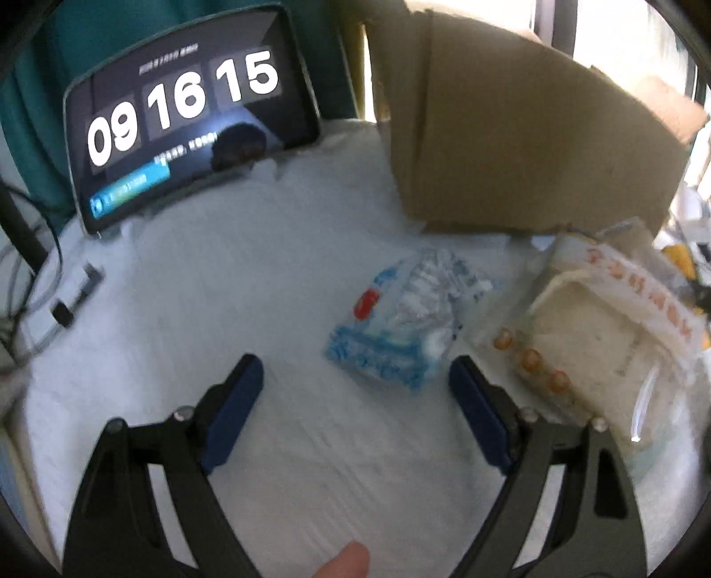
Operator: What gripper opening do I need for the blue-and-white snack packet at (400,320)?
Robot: 0.040 metres.
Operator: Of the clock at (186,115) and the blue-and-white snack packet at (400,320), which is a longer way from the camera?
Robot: The clock.
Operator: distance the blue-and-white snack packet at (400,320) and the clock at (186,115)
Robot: 0.239 metres.
